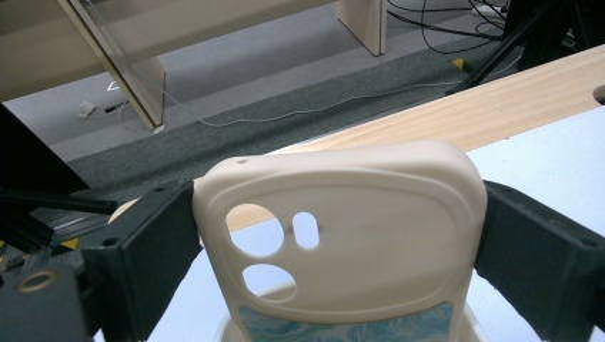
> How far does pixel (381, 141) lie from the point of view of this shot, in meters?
Approximately 0.338 m
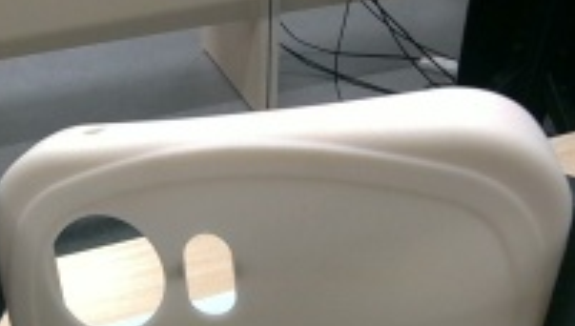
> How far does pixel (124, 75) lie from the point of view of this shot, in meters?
Approximately 2.134 m
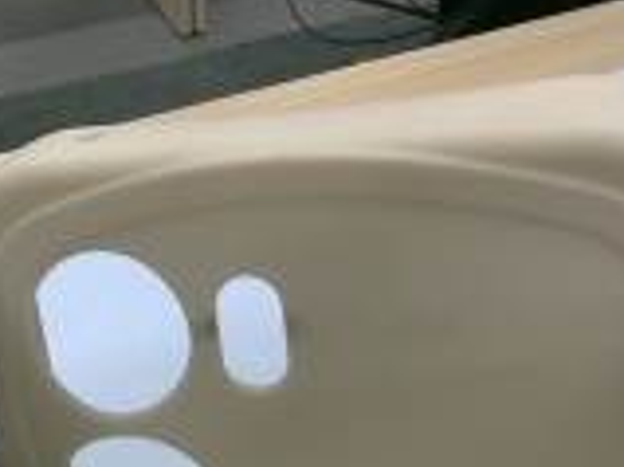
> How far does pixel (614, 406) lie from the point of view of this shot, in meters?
Approximately 0.088 m
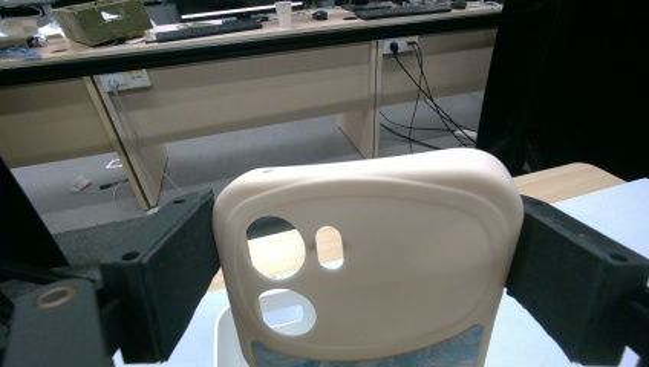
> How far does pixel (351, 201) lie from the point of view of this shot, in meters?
Approximately 0.079 m
